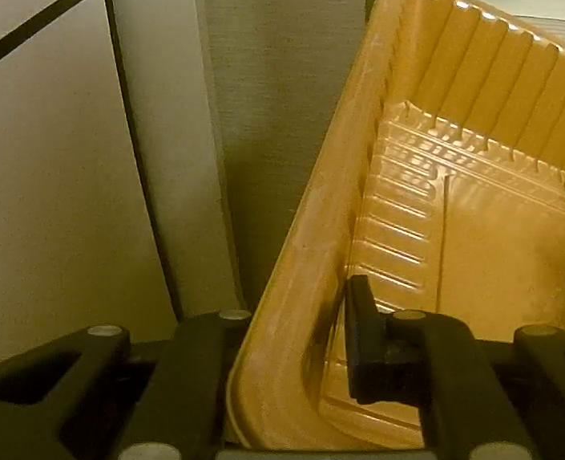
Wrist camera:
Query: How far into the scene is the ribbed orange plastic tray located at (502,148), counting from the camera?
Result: about 30.7 centimetres
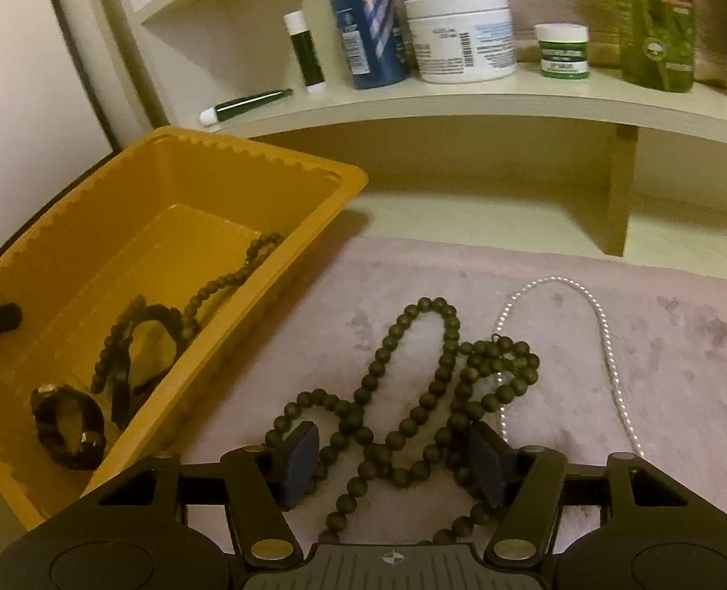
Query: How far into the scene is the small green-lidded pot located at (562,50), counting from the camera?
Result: about 18.3 centimetres
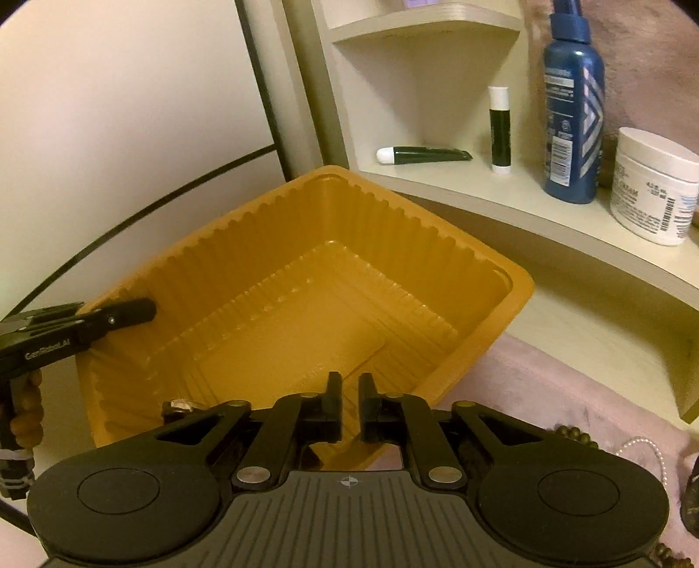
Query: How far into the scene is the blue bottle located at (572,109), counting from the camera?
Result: about 13.2 centimetres
